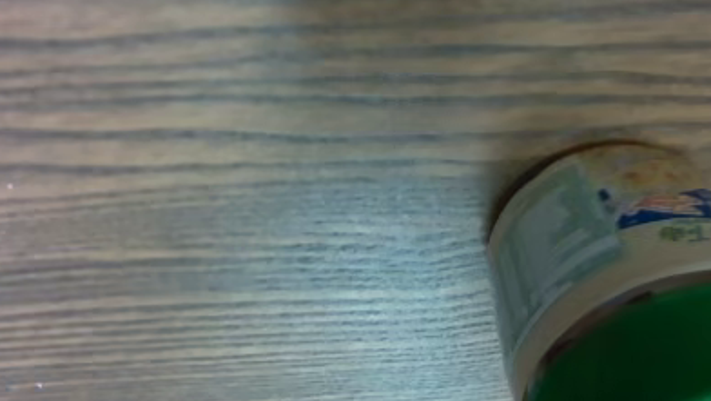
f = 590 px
In this photo, of the spot at pixel (296, 26) and the spot at pixel (370, 218), the more distant one is the spot at pixel (370, 218).
Seen from the camera, the spot at pixel (265, 42) lies at a depth of 14.2 centimetres.
From where the picture was taken, the spot at pixel (209, 260) is about 17.3 centimetres away.
In this image, the depth of the spot at pixel (412, 293) is roughly 17.4 centimetres.
The actual distance between the spot at pixel (412, 293) and the spot at pixel (296, 26) is close to 8.2 centimetres.
